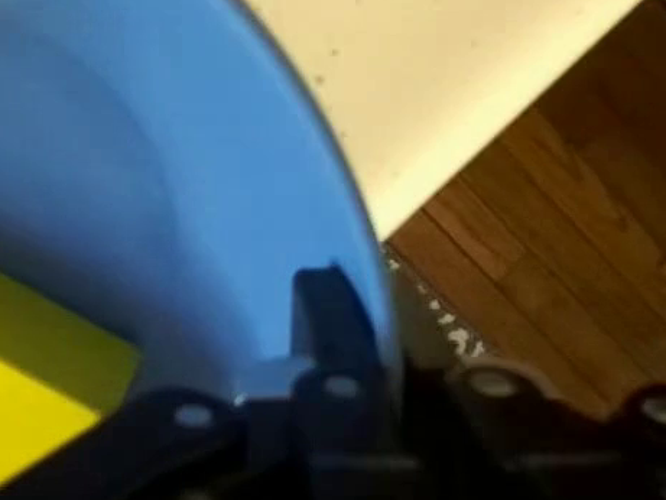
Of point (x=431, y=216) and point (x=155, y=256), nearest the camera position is point (x=155, y=256).
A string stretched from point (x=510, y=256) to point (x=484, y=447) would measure 118.7cm.
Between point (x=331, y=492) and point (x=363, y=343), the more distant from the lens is point (x=363, y=343).
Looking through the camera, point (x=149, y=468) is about 10.9cm away.
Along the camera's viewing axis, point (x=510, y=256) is 129.1cm out.
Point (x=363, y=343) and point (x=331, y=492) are 4.2cm apart.
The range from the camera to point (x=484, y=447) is 11.9cm.
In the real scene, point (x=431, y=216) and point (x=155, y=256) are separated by 106.5cm, point to point.
